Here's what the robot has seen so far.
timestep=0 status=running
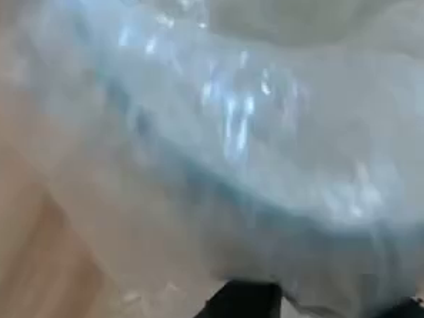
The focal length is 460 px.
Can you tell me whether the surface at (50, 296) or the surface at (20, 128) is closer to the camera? The surface at (50, 296)
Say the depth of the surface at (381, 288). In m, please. Around 0.075 m
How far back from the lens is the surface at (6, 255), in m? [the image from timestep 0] Around 0.171 m
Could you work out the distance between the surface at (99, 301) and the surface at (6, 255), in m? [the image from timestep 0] Around 0.040 m
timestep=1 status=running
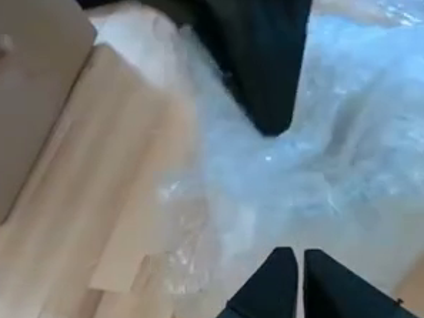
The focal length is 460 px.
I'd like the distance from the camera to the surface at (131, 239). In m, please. Around 0.369 m
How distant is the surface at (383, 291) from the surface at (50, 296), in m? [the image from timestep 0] Around 0.123 m
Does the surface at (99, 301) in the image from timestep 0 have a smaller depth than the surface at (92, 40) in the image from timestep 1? Yes
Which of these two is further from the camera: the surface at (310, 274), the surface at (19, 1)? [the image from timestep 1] The surface at (19, 1)
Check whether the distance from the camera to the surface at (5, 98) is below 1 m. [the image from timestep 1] Yes
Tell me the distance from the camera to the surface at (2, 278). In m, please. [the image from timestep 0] Around 0.166 m
